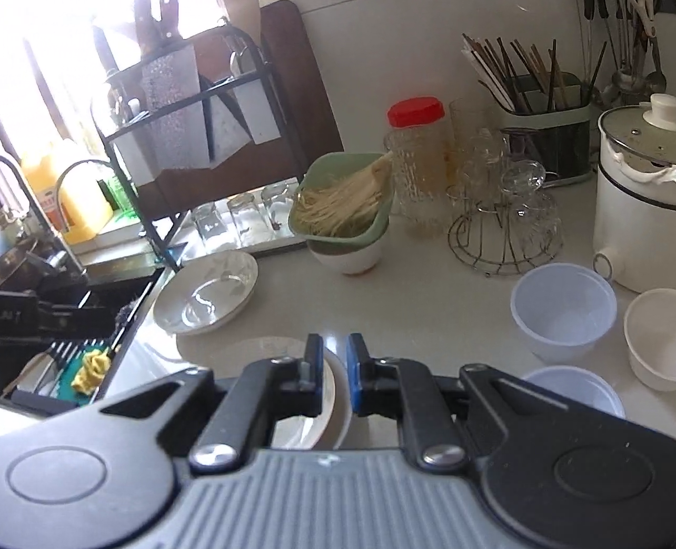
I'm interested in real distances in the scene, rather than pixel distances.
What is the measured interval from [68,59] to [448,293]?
1.011 m

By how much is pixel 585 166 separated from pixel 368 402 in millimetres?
662

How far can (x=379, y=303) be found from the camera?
50.1 centimetres

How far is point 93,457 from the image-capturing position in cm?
4.9

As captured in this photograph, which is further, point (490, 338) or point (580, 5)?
point (580, 5)

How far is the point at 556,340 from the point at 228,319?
1.389 feet

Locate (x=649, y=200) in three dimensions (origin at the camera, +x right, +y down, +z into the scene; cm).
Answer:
(32.1, -6.8, 29.5)

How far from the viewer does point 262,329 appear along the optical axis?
52.3 cm

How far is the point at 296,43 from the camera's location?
1.758ft

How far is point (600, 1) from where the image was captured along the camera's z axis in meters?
0.401

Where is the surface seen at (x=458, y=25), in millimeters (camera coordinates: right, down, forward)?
(204, -407, 518)

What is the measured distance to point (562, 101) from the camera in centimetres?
48.5

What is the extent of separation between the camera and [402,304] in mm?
489

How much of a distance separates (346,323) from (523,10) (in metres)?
0.588

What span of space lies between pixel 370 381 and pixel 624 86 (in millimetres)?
659

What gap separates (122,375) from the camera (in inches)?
20.28

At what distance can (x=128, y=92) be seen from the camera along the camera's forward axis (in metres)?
0.490

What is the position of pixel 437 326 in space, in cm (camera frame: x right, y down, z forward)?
(11.8, 6.2, 44.5)

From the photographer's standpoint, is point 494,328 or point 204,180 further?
point 204,180

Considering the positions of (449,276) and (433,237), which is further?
(433,237)

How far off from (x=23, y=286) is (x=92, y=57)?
644 millimetres
